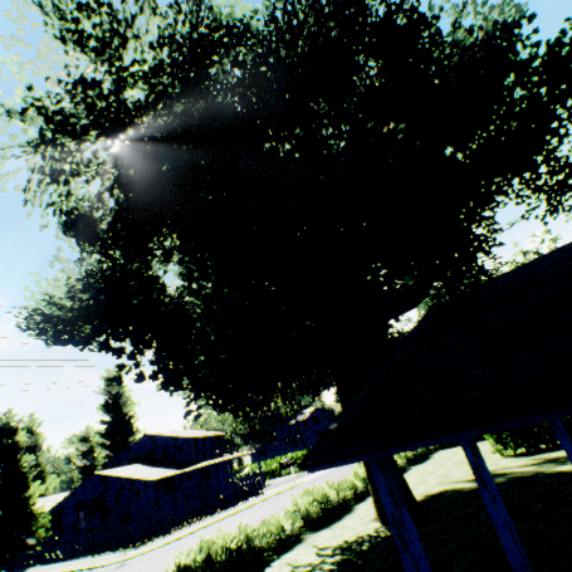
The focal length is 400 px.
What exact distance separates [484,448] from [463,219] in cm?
1662

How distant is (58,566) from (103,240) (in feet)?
102

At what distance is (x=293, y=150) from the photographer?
15.8 metres

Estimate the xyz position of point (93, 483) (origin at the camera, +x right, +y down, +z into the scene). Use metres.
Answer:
(-20.02, 20.47, 39.79)

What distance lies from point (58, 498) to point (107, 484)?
87.4 ft

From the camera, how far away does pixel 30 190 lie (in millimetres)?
12688

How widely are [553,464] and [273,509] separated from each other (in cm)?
1813

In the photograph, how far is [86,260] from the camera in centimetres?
1575

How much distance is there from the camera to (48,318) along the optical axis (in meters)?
14.7

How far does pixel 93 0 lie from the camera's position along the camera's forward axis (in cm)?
1301

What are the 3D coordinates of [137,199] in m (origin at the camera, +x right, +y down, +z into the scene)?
(-4.62, -2.65, 12.21)

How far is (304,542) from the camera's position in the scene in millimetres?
16617

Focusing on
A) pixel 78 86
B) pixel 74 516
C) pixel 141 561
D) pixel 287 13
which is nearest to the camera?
pixel 78 86

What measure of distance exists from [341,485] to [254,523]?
6.61m

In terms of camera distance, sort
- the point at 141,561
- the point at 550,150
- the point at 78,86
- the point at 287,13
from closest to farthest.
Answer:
the point at 78,86, the point at 287,13, the point at 550,150, the point at 141,561

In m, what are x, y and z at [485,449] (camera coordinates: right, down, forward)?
(13.42, 11.15, 27.83)

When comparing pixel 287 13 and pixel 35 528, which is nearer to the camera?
pixel 287 13

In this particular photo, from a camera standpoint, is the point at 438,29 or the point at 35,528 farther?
the point at 35,528

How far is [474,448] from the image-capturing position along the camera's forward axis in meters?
6.45

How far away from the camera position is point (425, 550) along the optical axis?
11861 millimetres

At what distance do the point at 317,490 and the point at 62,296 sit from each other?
1534 centimetres

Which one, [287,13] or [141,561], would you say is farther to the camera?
[141,561]

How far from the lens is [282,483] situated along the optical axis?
154 ft
